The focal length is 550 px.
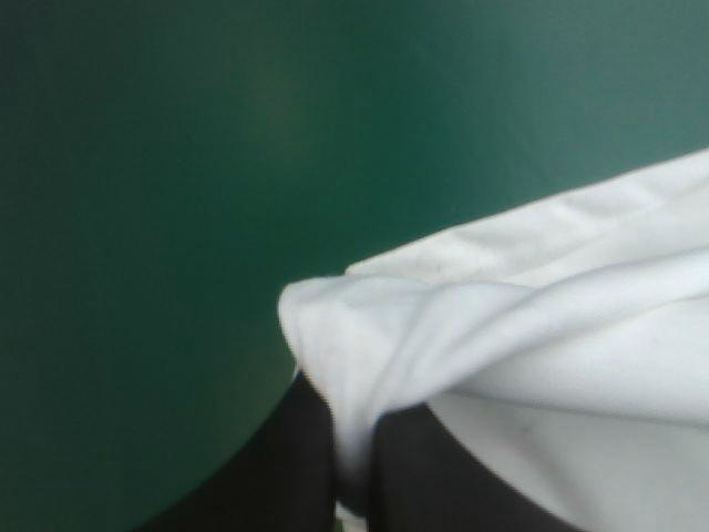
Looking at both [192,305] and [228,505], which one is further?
[192,305]

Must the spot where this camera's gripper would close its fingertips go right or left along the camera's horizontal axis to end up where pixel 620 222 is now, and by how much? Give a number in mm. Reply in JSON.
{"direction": "right", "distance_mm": 95}

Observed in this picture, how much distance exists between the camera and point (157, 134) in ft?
0.928

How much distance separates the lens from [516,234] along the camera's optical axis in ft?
0.677

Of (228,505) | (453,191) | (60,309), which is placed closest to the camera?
(228,505)

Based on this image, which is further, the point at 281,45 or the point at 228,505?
the point at 281,45

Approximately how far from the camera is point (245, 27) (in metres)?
0.270

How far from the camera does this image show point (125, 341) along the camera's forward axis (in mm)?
278

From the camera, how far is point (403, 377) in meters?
0.099

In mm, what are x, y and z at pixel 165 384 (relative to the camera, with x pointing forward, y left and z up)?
(267, 89, -71)

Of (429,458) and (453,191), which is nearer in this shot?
(429,458)

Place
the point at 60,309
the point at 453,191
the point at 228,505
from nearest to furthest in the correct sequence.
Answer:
the point at 228,505, the point at 453,191, the point at 60,309

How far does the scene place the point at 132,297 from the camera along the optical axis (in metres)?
0.279

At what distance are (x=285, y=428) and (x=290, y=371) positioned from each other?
0.542 ft

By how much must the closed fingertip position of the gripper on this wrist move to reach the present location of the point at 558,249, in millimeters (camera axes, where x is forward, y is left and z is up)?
(78, -73, 28)

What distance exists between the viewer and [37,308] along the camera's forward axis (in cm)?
30.1

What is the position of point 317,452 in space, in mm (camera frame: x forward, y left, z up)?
(76, 4, -29)

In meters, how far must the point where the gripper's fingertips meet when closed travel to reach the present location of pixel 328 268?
0.124

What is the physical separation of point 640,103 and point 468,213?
0.073 metres

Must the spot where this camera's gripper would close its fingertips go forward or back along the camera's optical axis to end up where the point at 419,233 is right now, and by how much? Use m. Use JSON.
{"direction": "forward", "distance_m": 0.107}

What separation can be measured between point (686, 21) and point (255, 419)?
0.234 m

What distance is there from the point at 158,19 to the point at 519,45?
0.185 m

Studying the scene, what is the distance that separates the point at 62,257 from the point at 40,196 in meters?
0.040

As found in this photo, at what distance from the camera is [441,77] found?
23.1cm

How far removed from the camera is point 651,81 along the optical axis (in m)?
0.202

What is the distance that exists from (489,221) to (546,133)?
40 mm

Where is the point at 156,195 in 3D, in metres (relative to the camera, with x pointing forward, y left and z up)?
(0.280, 0.098, 0.022)
